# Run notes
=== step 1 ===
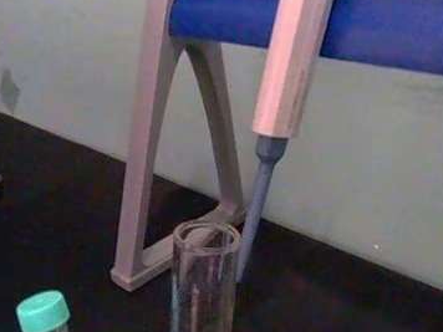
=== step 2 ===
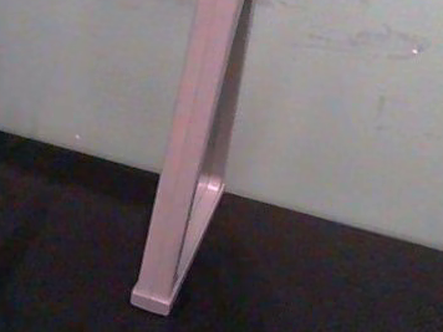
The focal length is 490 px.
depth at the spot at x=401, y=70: 0.391 m
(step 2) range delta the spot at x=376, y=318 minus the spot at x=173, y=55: -0.078 m
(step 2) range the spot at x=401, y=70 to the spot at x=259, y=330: 0.224 m
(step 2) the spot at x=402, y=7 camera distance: 0.373 m
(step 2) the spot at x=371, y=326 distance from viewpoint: 0.332 m
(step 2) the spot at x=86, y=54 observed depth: 0.432 m
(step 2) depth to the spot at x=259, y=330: 0.307 m
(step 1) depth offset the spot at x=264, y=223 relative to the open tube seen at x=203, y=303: 0.391 m
